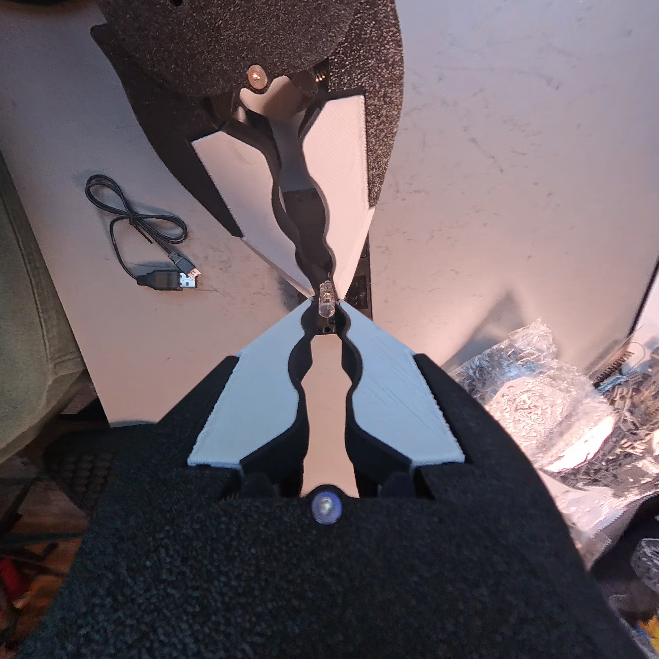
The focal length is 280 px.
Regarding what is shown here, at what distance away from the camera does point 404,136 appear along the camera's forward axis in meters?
0.19

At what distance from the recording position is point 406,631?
0.126 feet

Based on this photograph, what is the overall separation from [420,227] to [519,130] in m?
0.08

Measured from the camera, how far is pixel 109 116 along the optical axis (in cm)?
19.0

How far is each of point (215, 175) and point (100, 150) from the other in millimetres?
160

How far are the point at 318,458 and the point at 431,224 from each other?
25.5cm

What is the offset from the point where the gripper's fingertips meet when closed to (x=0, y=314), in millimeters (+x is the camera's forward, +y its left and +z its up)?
(48, 239, -3)

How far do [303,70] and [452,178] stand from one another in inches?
5.69

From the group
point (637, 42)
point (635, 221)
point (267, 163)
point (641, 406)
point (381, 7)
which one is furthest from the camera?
point (641, 406)

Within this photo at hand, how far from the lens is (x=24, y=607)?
186.8 centimetres

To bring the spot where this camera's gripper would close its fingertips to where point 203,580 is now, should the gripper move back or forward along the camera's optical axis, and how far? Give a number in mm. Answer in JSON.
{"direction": "back", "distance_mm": 110}

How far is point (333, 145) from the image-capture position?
0.348 feet

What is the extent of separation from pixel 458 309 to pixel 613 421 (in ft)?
0.57

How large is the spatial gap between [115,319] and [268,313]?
0.456 ft

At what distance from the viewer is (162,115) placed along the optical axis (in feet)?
0.32

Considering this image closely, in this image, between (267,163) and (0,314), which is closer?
(267,163)

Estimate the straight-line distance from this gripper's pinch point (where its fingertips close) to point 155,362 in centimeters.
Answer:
20.5

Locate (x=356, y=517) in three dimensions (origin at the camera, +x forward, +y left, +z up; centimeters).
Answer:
(5.1, -0.5, -3.4)

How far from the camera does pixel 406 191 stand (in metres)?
0.20

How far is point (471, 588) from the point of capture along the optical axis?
0.139ft

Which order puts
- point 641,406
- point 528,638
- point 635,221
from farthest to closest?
point 641,406
point 635,221
point 528,638

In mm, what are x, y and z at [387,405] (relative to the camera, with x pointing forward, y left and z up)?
(77, -16, -21)

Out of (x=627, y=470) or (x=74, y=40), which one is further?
(x=627, y=470)

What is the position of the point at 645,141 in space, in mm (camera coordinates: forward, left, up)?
(183, -208, 124)

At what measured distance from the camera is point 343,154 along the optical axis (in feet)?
0.36

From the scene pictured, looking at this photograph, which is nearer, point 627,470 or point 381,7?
point 381,7

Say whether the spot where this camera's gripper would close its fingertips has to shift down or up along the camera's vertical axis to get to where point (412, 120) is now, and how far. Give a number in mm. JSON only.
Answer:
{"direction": "up", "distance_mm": 125}
